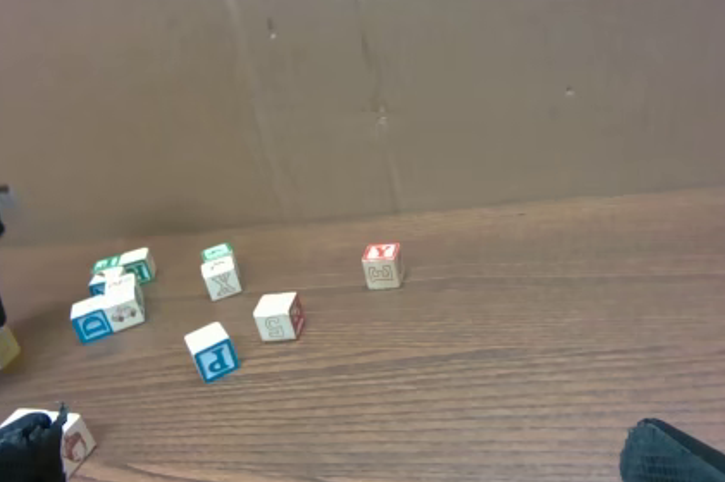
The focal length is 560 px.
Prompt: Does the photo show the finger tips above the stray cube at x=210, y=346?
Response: No.

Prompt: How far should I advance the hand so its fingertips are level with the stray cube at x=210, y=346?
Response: 283 millimetres.

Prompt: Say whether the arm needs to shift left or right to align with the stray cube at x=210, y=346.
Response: Left.

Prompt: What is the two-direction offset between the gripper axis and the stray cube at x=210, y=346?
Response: 114 millimetres to the left / 181 millimetres down.

